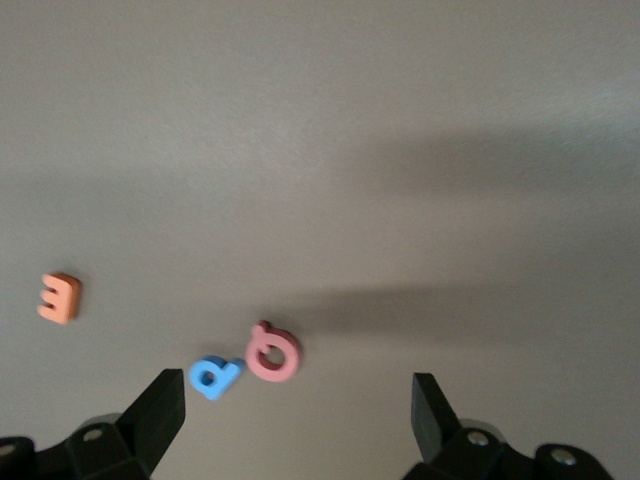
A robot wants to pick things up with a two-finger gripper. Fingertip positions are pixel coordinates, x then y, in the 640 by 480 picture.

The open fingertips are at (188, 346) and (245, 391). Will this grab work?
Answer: Yes

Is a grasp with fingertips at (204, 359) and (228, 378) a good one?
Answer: No

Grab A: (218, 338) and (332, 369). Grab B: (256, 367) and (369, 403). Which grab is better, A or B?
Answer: A

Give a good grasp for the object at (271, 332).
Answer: [[235, 328], [314, 372]]

